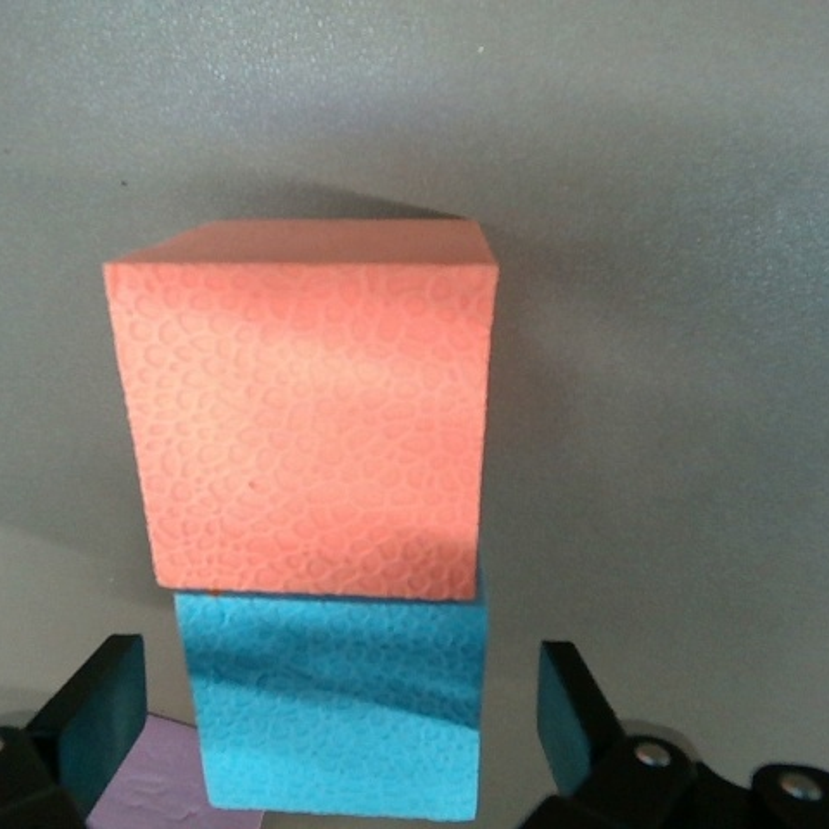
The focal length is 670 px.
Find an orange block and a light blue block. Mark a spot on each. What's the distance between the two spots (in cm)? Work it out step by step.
Orange block: at (304, 358), depth ~ 10.4 cm
Light blue block: at (339, 703), depth ~ 13.3 cm
Difference in the image plane ~ 6.6 cm
Depth difference = 13.3 - 10.4 = 2.9 cm
Total distance = sqrt(difference in the image plane**2 + depth difference**2) = sqrt(6.6**2 + 2.9**2) = 7.2 cm
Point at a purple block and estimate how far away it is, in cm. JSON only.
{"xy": [156, 793], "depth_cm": 20.1}
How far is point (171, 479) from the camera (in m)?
0.114
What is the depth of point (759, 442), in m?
0.169
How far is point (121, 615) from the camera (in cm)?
20.7
